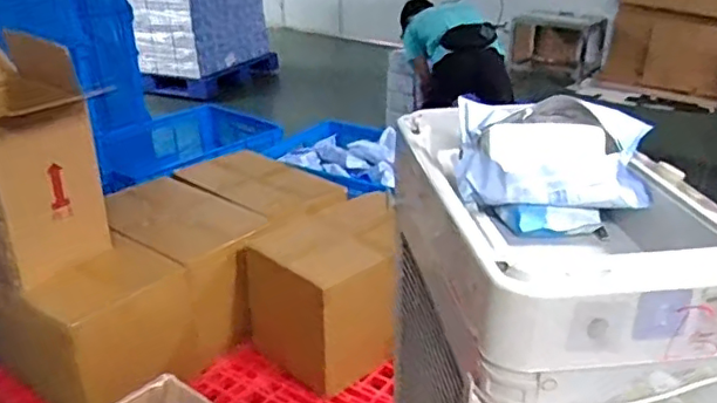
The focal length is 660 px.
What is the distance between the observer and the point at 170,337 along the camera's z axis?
5.983 ft

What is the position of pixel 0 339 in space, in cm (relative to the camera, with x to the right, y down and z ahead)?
(-96.6, 37.2, 180.4)

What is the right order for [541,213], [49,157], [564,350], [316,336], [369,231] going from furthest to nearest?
[369,231] → [316,336] → [49,157] → [541,213] → [564,350]

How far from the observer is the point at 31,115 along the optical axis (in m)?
1.603

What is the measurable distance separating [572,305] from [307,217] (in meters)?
1.660

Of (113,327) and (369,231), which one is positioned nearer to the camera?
(113,327)

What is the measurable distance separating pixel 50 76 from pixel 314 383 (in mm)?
1081

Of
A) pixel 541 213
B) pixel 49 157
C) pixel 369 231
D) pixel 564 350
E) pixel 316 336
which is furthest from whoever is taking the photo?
pixel 369 231

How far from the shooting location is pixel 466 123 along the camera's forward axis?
925 millimetres

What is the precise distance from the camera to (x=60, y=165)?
1.678 metres

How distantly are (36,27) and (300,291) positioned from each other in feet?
4.323

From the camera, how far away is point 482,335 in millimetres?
677

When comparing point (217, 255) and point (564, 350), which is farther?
point (217, 255)

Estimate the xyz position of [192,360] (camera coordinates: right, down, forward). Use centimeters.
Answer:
(-46.6, 44.6, 186.1)

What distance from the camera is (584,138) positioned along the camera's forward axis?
854 millimetres

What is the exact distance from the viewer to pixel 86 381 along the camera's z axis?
5.604ft

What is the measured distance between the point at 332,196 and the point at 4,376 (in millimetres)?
1083

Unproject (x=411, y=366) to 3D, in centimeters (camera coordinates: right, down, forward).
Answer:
(9.7, 29.9, 119.1)

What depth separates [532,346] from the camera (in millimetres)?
642

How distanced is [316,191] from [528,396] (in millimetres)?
1607

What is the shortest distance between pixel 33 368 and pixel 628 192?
1.593 m

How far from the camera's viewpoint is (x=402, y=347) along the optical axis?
1.219 meters

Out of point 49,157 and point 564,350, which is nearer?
point 564,350
